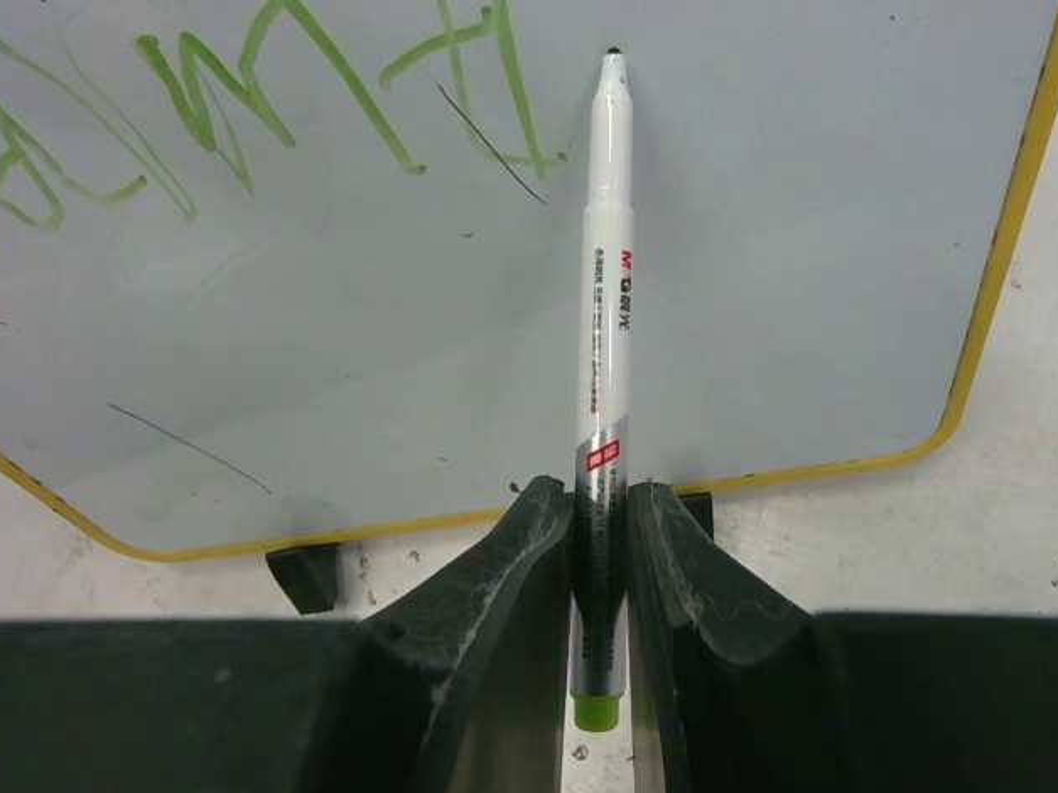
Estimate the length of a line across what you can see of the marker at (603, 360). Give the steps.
Physical size: about 12.3 cm
Edges: (597, 731), (608, 53)
Size in the image = sqrt((608 - 597)^2 + (731 - 53)^2) = 678 px
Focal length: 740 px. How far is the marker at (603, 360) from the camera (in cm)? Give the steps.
Distance = focal length * physical size / size in the image = 740 * 12.3 / 678 = 13.4 cm
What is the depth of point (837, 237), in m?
0.176
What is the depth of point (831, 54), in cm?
14.3
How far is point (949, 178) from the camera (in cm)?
16.5
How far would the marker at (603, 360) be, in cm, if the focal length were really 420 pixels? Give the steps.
Distance = focal length * physical size / size in the image = 420 * 12.3 / 678 = 7.6 cm
